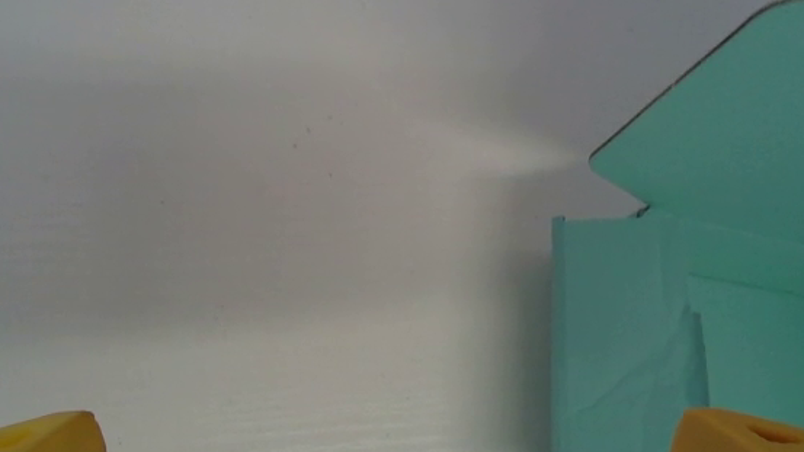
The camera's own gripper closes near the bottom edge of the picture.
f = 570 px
Depth-wise, along the approach, the paper box near column 702, row 301 lies in front of the fingers by 0.143 m.
To be in line with the paper box near column 702, row 301, the fingertips should slide 0.139 m right.
